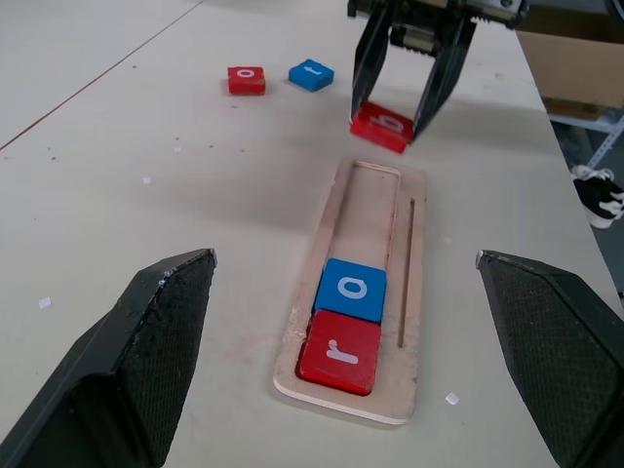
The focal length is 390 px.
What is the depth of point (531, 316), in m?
0.077
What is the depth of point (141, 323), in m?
0.064
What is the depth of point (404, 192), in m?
0.243
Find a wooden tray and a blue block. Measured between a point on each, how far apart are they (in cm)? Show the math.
Wooden tray: at (371, 226), depth ≈ 22.3 cm
Blue block: at (352, 290), depth ≈ 18.6 cm
Difference across the image ≈ 3.5 cm
Depth difference = 22.3 - 18.6 = 3.7 cm
Total distance = sqrt(difference across the image^2 + depth difference^2) = sqrt(3.5^2 + 3.7^2) = 5.1 cm
